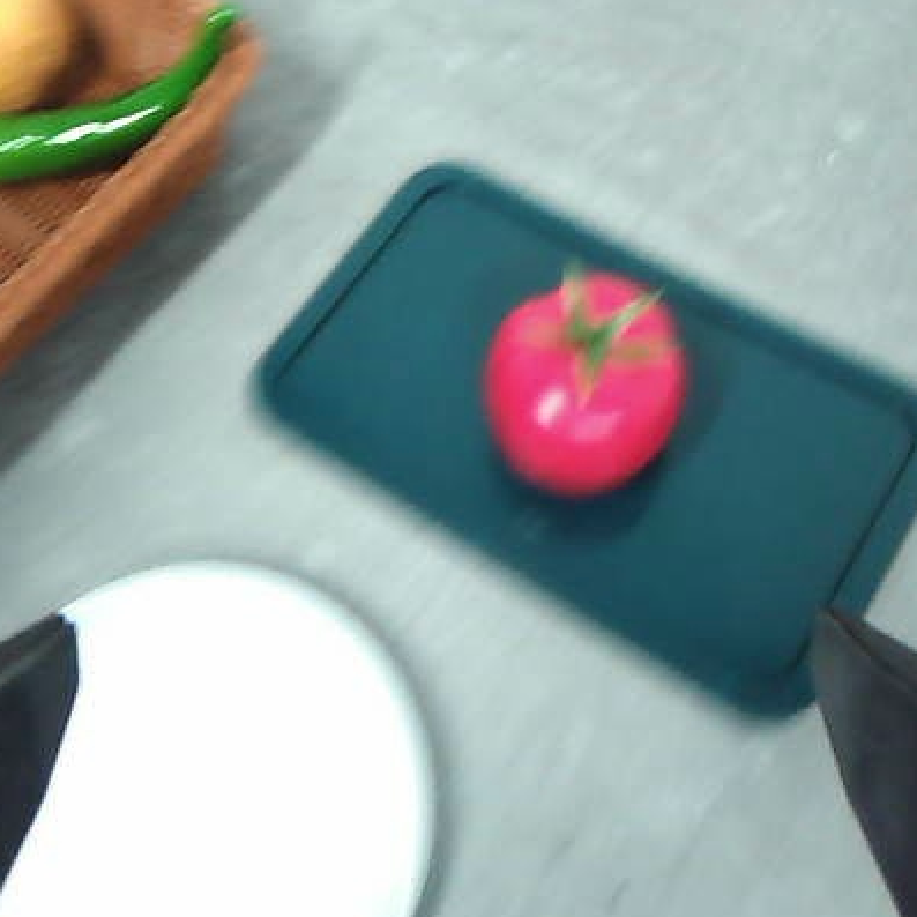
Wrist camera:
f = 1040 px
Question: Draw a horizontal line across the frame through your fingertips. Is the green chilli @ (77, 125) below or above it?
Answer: above

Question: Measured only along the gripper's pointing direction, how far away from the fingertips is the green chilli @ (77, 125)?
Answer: about 392 millimeters

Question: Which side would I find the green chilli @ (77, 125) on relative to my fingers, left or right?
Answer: left

